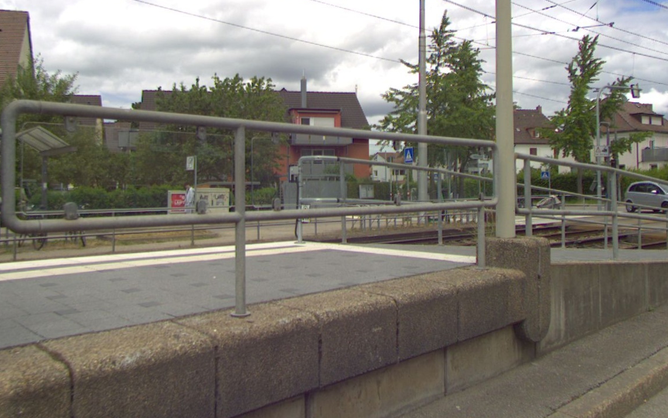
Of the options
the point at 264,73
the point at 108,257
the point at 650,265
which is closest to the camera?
the point at 650,265

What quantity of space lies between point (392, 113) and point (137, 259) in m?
26.9

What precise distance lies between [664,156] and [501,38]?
2733 inches

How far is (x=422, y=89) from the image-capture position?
837 inches

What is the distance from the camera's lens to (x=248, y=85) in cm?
3446

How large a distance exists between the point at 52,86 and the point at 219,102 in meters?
10.4

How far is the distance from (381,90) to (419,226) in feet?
64.1

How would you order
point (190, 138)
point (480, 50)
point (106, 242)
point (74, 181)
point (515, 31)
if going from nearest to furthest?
1. point (515, 31)
2. point (106, 242)
3. point (74, 181)
4. point (190, 138)
5. point (480, 50)

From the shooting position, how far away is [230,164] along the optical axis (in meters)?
33.1

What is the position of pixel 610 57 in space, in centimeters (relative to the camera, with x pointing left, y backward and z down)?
(-2218, -4853, -1191)

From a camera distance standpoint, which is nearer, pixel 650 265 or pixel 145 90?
pixel 650 265

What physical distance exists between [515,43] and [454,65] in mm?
39351

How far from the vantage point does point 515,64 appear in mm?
4524

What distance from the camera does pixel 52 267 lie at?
1038 centimetres

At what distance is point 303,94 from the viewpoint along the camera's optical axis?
4942 centimetres

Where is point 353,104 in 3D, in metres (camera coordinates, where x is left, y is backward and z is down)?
(-1.59, -51.64, -9.03)

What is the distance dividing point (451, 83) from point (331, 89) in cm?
1953

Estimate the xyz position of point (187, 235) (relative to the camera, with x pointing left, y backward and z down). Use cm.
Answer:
(402, -1559, 69)

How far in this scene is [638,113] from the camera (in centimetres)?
6883

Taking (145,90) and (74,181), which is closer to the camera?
(74,181)

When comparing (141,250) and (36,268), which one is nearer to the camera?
(36,268)

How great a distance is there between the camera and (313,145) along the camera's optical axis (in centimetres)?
4802

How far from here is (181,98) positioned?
3293 cm
